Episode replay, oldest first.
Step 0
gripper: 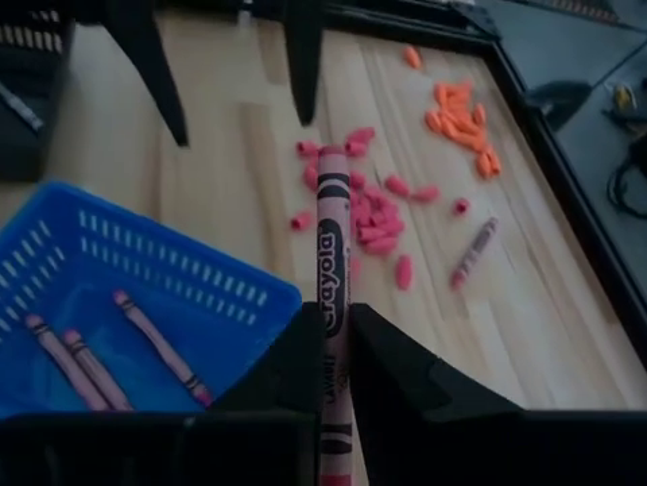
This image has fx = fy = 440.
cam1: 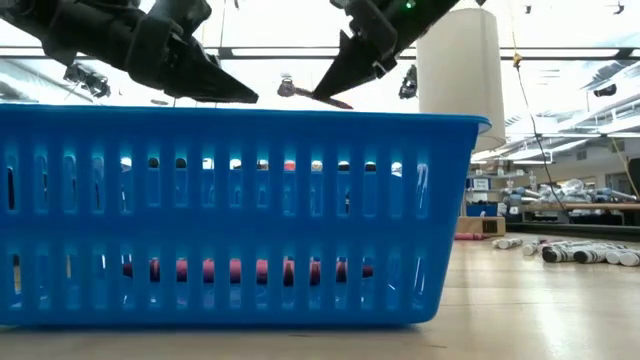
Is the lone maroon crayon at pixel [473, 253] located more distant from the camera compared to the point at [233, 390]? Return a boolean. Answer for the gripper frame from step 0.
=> true
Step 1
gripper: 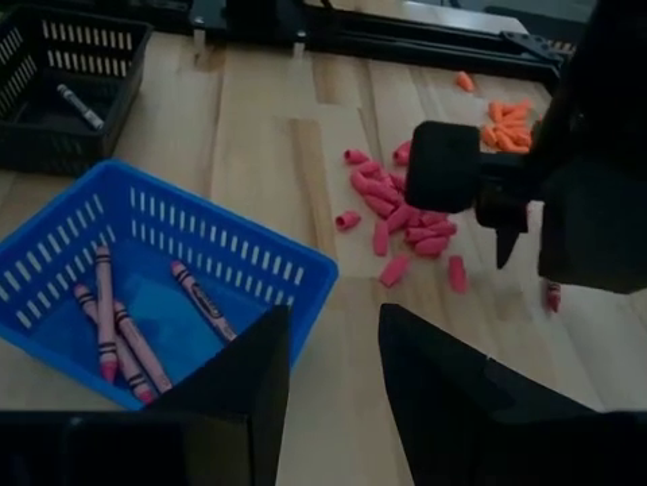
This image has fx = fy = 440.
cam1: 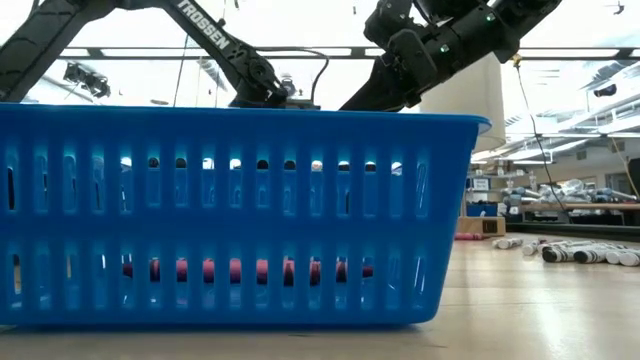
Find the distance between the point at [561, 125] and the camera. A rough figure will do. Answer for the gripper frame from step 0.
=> 56 centimetres
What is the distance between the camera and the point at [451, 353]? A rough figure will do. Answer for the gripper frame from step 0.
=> 32 centimetres
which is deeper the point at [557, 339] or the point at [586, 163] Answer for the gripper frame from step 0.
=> the point at [586, 163]
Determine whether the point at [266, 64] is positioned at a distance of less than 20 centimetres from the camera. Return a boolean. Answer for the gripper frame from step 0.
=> false
